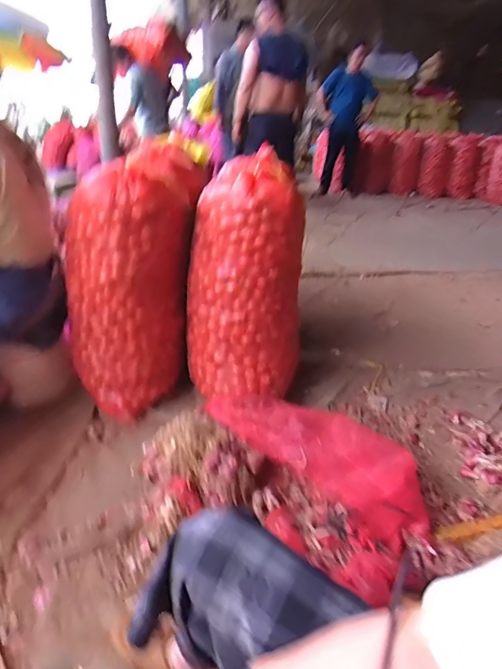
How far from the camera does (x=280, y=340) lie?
4.820 ft

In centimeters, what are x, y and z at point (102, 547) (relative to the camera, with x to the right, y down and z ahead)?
(-34.2, 49.0, 101.6)

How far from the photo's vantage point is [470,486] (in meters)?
1.248

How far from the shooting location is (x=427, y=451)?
1.439 metres

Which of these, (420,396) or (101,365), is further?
(420,396)

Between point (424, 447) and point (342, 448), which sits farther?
point (424, 447)

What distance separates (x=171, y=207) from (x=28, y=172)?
40.8cm

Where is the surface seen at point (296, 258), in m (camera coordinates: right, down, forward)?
(0.145, -0.245, 1.417)

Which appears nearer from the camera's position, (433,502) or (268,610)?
(268,610)

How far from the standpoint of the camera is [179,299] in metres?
1.532

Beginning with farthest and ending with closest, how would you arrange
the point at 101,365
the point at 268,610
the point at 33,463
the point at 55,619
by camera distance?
the point at 101,365
the point at 33,463
the point at 55,619
the point at 268,610

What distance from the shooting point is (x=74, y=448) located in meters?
1.316

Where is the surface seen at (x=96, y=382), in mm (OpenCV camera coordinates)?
(-501, 156, 1432)

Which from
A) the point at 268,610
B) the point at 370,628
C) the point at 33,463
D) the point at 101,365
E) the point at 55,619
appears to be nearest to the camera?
the point at 370,628

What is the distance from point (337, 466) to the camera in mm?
1271

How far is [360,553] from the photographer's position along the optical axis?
36.00 inches

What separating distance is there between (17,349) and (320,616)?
4.400 feet

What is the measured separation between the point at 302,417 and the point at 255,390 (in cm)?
22.8

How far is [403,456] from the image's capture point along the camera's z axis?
1.278m

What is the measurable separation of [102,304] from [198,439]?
0.505 metres

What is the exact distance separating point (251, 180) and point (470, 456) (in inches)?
41.46

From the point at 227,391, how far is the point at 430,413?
0.762 meters

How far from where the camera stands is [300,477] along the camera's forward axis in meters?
1.231
